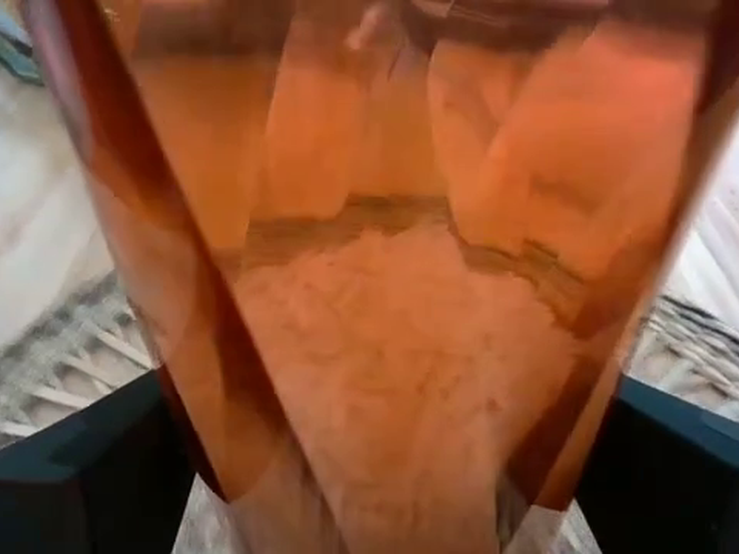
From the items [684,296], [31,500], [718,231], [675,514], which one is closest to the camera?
[31,500]

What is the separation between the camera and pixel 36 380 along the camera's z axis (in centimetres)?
20.8

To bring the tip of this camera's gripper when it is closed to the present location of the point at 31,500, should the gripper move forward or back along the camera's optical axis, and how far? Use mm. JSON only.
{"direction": "back", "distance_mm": 63}

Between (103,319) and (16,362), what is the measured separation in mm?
41

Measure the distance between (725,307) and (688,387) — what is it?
0.06 meters

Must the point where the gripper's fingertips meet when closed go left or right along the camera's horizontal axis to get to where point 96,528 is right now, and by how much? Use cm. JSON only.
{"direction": "left", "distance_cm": 3.6}

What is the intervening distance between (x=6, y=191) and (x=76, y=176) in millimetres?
44

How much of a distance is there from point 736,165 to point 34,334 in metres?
0.42

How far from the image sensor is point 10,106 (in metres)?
0.39

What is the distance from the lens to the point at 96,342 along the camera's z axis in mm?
223

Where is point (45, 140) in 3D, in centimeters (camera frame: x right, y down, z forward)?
(-24.3, -10.2, 35.4)

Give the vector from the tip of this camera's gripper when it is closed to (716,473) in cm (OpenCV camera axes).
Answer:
(4.1, 0.6, -4.4)

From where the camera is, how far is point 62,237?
28.0 cm

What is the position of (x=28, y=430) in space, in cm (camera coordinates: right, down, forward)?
(-14.0, 6.3, 19.3)

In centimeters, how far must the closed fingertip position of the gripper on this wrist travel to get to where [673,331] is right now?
18.1

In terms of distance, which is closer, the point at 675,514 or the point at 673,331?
the point at 675,514

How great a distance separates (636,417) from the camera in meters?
0.08

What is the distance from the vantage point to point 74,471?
54 mm

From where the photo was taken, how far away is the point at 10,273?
10.25 inches

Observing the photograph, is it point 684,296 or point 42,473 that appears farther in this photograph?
point 684,296

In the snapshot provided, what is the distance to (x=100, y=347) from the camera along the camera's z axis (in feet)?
0.73

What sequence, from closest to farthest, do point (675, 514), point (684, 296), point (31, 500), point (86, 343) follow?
point (31, 500) → point (675, 514) → point (86, 343) → point (684, 296)

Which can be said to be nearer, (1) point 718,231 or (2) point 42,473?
(2) point 42,473

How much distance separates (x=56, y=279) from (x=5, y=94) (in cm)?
26.2

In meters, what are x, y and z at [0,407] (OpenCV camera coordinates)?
(-0.157, 0.055, 0.199)

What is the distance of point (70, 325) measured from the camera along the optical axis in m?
0.23

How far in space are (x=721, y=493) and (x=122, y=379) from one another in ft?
0.69
